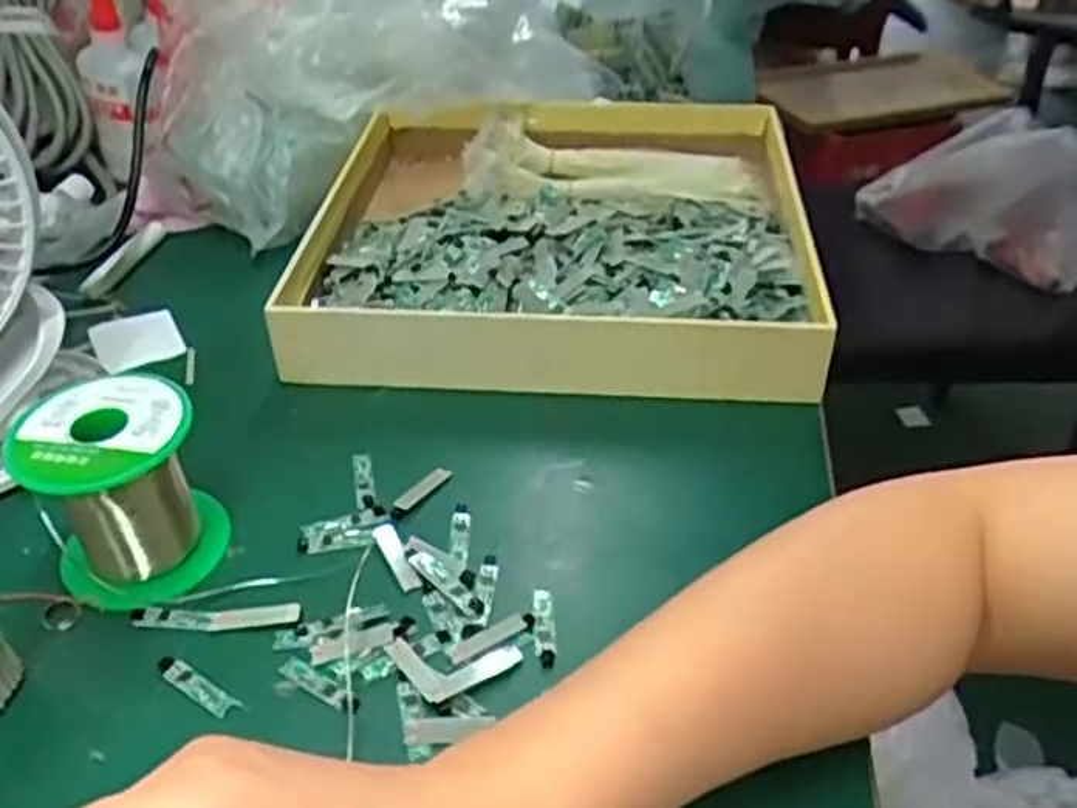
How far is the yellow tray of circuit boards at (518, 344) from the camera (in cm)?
58.4
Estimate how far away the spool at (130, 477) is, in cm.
38.3
